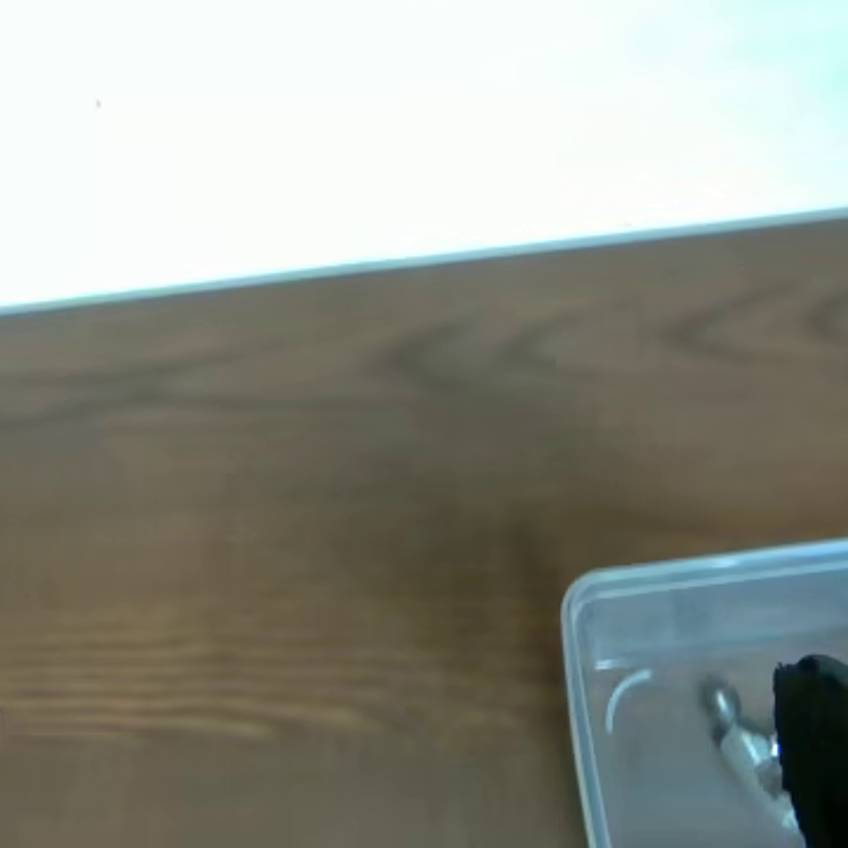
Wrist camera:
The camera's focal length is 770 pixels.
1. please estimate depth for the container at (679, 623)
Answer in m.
That's 0.385 meters.
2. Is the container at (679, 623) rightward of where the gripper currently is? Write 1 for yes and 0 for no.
1
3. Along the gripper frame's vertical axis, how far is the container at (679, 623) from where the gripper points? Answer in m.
Go 0.187 meters down.
